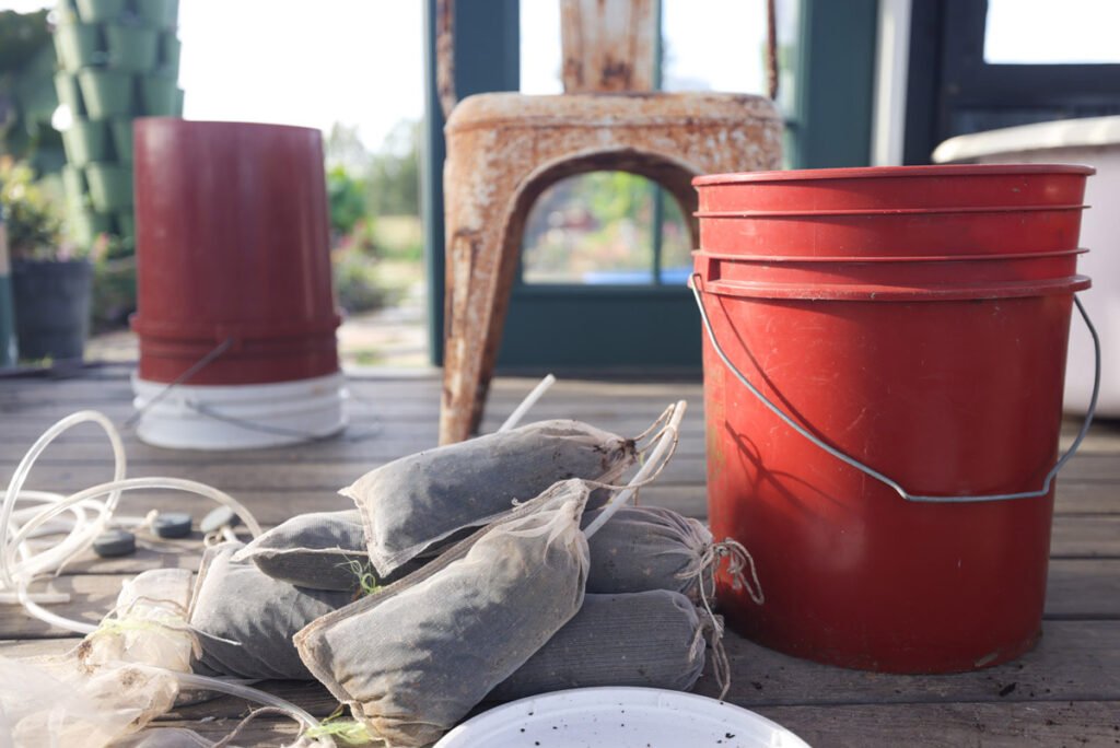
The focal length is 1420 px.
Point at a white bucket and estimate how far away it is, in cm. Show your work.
Position in the image: (240, 413)
Opposite edges: (141, 418), (340, 409)
Apparent size = sqrt((340 - 141)**2 + (418 - 409)**2) = 199 px
True size ~ 26.9 cm
Depth = focal length * true size / apparent size = 1420 * 26.9 / 199 = 191.9 cm
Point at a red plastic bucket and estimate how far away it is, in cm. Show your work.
Position in the image: (895, 398)
Opposite edges: (886, 670), (890, 170)
Apparent size = sqrt((890 - 886)**2 + (670 - 170)**2) = 500 px
True size ~ 39.8 cm
Depth = focal length * true size / apparent size = 1420 * 39.8 / 500 = 113.0 cm
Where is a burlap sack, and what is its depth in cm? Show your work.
Position in the image: (475, 484)
Opposite edges: (363, 521), (632, 440)
Apparent size = sqrt((632 - 363)**2 + (521 - 440)**2) = 281 px
True size ~ 22.0 cm
Depth = focal length * true size / apparent size = 1420 * 22.0 / 281 = 111.2 cm
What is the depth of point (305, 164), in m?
1.901
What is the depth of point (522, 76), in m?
2.491
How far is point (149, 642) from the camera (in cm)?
110.4
